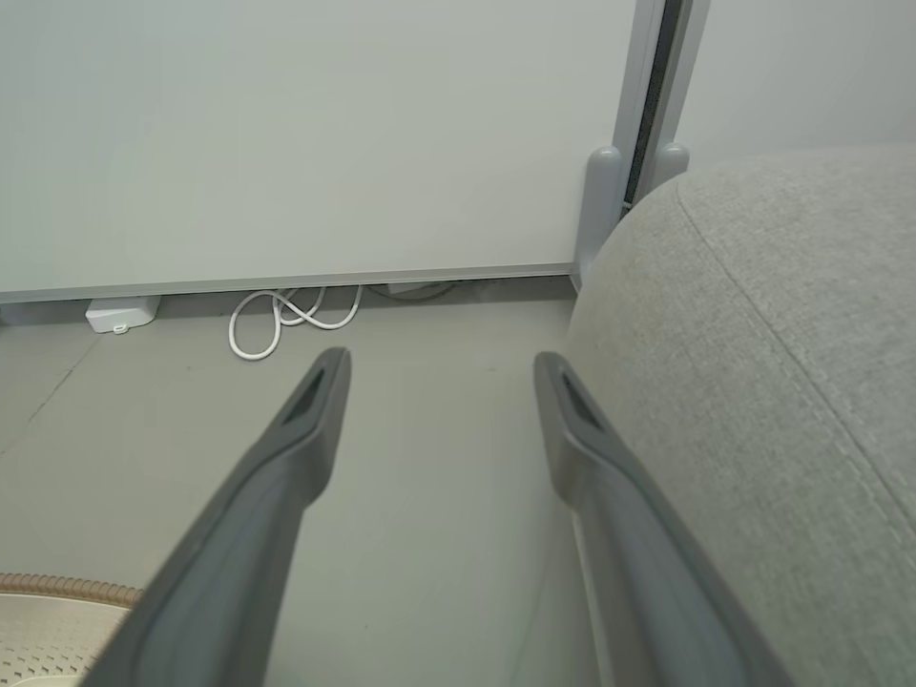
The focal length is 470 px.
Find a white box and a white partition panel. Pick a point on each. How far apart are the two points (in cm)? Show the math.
White box: at (121, 313), depth ≈ 71.8 cm
White partition panel: at (269, 134), depth ≈ 53.6 cm
Offset across the image ≈ 36.1 cm
Depth offset = 71.8 - 53.6 = 18.2 cm
Straight-line distance = √(offset across the image² + depth offset²) = √(36.1² + 18.2²) = 40.4 cm
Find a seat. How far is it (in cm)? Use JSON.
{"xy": [840, 334], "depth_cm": 15.6}
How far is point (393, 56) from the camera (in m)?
0.485
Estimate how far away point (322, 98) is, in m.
0.511
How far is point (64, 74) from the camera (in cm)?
48.7
